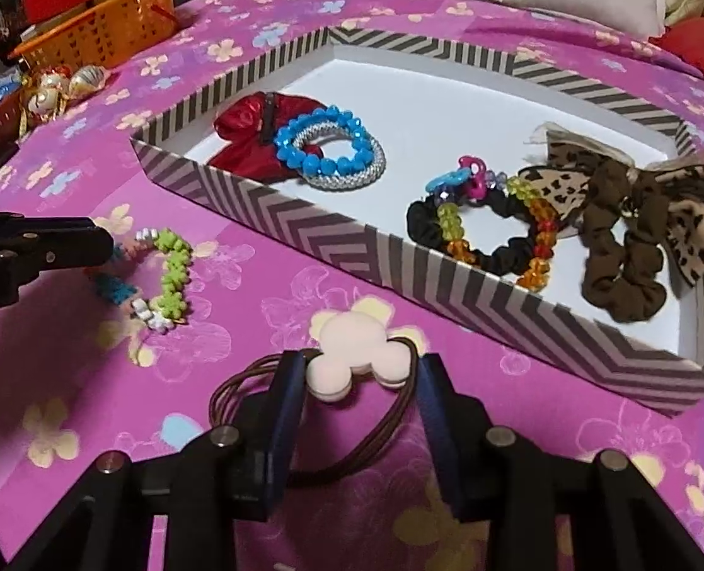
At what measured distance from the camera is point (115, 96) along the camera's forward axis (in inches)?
14.64

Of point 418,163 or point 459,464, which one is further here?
point 418,163

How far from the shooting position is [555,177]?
7.43 inches

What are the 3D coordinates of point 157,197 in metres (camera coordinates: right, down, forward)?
(-0.126, -0.056, 0.224)

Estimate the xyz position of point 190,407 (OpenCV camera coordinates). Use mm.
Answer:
(-64, 49, 138)

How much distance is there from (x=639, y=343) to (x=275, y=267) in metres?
0.154

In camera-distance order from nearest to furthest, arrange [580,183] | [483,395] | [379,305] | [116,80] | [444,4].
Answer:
[483,395], [379,305], [580,183], [116,80], [444,4]

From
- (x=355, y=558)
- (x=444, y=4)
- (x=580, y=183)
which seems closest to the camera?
(x=355, y=558)

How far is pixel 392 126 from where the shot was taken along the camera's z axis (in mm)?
244

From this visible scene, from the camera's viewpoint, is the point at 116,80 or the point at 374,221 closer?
the point at 374,221

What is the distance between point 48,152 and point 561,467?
19.08 inches

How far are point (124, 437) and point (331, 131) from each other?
0.208m

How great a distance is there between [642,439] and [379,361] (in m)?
0.111

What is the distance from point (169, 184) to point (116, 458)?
0.189m

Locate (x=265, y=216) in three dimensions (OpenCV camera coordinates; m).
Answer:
(-0.040, -0.031, 0.171)

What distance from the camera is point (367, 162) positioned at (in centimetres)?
21.1

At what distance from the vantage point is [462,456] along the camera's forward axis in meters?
0.074

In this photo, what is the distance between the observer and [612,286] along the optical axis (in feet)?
0.450

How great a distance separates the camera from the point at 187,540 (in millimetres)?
49

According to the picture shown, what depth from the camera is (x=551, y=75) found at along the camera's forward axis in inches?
9.25

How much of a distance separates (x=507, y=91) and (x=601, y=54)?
0.872ft

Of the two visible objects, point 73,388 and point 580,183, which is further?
point 580,183

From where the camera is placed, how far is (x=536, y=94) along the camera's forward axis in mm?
253
